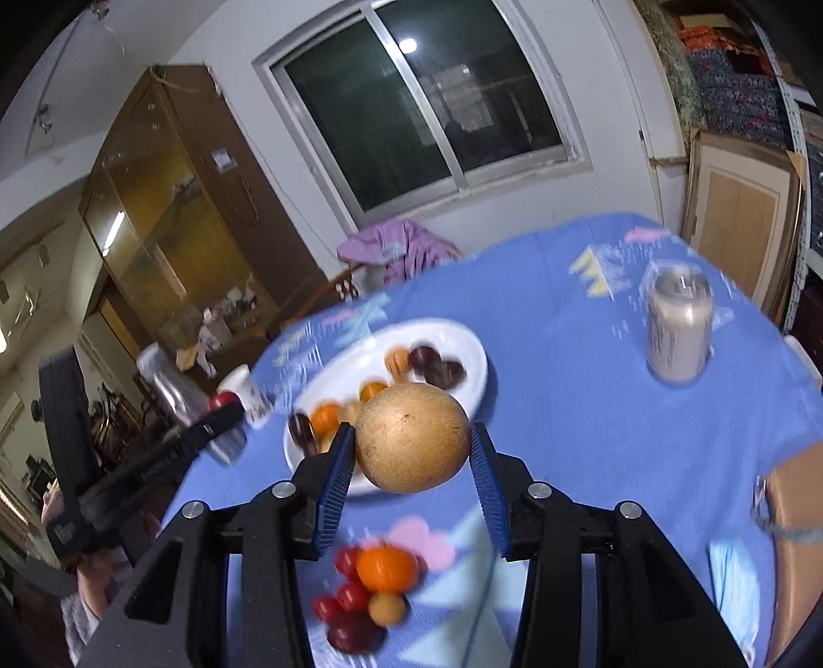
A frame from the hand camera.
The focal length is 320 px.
Question: Which would the camera see as farther away: the drink can at (681,304) or the white plate at (338,381)?
Answer: It would be the white plate.

Question: Width across the big tan round fruit at (412,430), please. I need it in cm.
Answer: Probably around 4.1 centimeters.

Question: Work out how far the red fruit at (353,597) is from the white plate at (338,381). I need it in cm.
Answer: I'd say 29.9 centimeters.

Question: i need the depth for the big tan round fruit at (412,430)
I need it in cm.
Answer: I'd estimate 10.6 centimeters.

